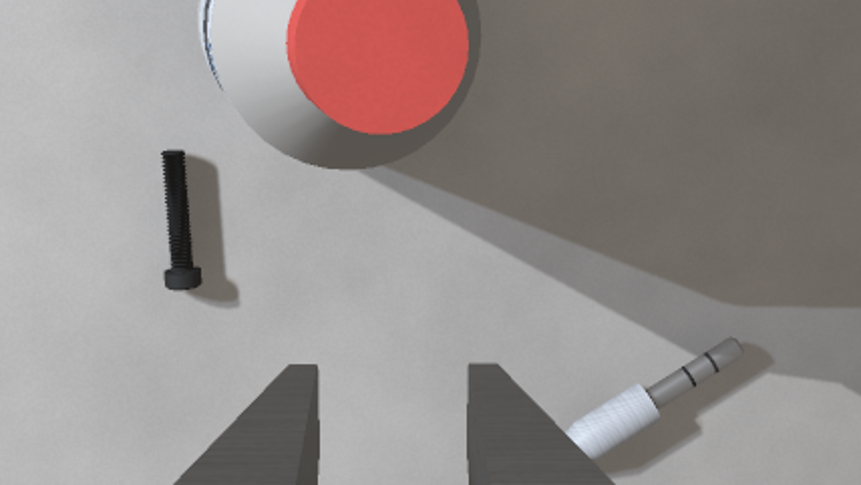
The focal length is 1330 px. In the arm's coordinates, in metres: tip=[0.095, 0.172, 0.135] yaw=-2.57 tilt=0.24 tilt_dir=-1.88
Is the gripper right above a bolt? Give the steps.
Bolt: at (178, 224)
Where the gripper would land: (239, 142)
Error right in the picture ≈ -0.016 m
Error up in the picture ≈ -0.019 m
Picture right, in the arm's axes = (cos(yaw), sin(yaw)) = (cos(-2.57), sin(-2.57)) = (-0.841, -0.541)
Picture up, in the arm's axes = (-sin(yaw), cos(yaw)) = (0.541, -0.841)
Move = error right · picture right + error up · picture up = -0.016 · (-0.841, -0.541) + (-0.019) · (0.541, -0.841) = (0.003, 0.025) m
Target = tip + move = (0.095, 0.172) + (0.003, 0.025) = (0.098, 0.197) m
Length of the move = √(0.003² + 0.025²) = 0.025 m
Lined up (within 0.02 m)? 0.025 ≥ 0.02, so no
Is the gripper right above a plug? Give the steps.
Plug: at (646, 403)
Where the gripper would land: (239, 142)
Error right in the picture ≈ 0.107 m
Error up in the picture ≈ -0.072 m
Picture right, in the arm's axes = (cos(yaw), sin(yaw)) = (cos(-2.57), sin(-2.57)) = (-0.841, -0.541)
Picture up, in the arm's axes = (-sin(yaw), cos(yaw)) = (0.541, -0.841)
Move = error right · picture right + error up · picture up = 0.107 · (-0.841, -0.541) + (-0.072) · (0.541, -0.841) = (-0.129, 0.003) m
Target = tip + move = (0.095, 0.172) + (-0.129, 0.003) = (-0.034, 0.175) m
Length of the move = √((-0.129)² + 0.003²) = 0.129 m
Lined up (within 0.02 m)? 0.129 ≥ 0.02, so no
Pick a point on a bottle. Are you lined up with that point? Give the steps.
Bottle: at (340, 33)
Where the gripper would land: (239, 142)
Error right in the picture ≈ 0.009 m
Error up in the picture ≈ 0.033 m
Picture right, in the arm's axes = (cos(yaw), sin(yaw)) = (cos(-2.57), sin(-2.57)) = (-0.841, -0.541)
Picture up, in the arm's axes = (-sin(yaw), cos(yaw)) = (0.541, -0.841)
Move = error right · picture right + error up · picture up = 0.009 · (-0.841, -0.541) + 0.033 · (0.541, -0.841) = (0.010, -0.033) m
Target = tip + move = (0.095, 0.172) + (0.010, -0.033) = (0.105, 0.139) m
Length of the move = √(0.010² + (-0.033)²) = 0.034 m
Lined up (within 0.02 m)? 0.034 ≥ 0.02, so no
